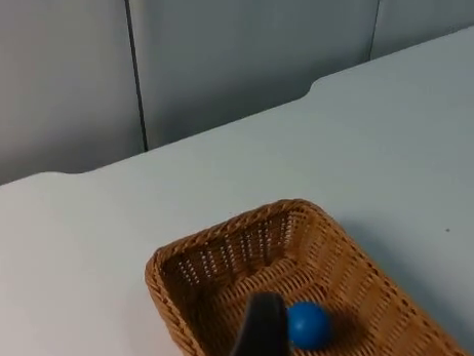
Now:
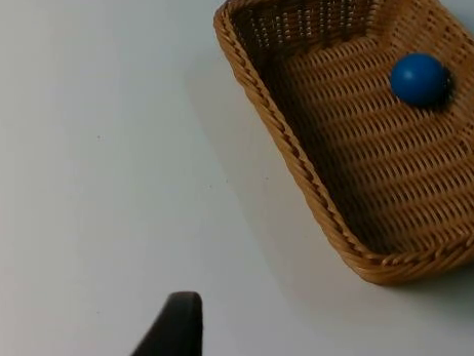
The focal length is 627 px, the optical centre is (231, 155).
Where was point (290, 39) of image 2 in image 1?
[218, 273]
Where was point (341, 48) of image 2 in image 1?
[264, 274]
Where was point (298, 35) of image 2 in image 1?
[224, 268]
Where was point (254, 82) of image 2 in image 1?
[189, 342]
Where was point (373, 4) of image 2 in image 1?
[287, 230]
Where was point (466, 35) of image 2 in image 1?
[371, 265]
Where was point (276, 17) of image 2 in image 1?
[202, 257]
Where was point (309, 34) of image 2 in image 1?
[234, 264]
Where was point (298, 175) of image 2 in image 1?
out of view
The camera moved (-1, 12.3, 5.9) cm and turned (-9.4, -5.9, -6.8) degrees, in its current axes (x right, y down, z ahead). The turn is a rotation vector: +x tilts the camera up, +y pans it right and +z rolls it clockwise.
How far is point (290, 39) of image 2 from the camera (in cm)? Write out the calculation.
Match in image 1: (218, 273)
Lens distortion: small
Without the rotation = (218, 273) rotated by (9.4, 5.9, 6.8) degrees = (275, 171)
Parallax in y = 171 - 39 = 132 px
Pixels from centre = 171 - 155 = 16 px
Depth = (focal length × move down - pixels from centre × move ahead) / parallax = (627 × 12.3 - 16 × 5.9) / 132 = (7712.1 - 94.4) / 132 = 7617.7 / 132 = 57.7 cm
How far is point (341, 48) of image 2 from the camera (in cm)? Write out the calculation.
Match in image 1: (264, 274)
Lens distortion: small
Without the rotation = (264, 274) rotated by (9.4, 5.9, 6.8) degrees = (320, 177)
Parallax in y = 177 - 48 = 129 px
Pixels from centre = 177 - 155 = 22 px
Depth = (focal length × move down - pixels from centre × move ahead) / parallax = (627 × 12.3 - 22 × 5.9) / 129 = (7712.1 - 129.8) / 129 = 7582.3 / 129 = 58.8 cm
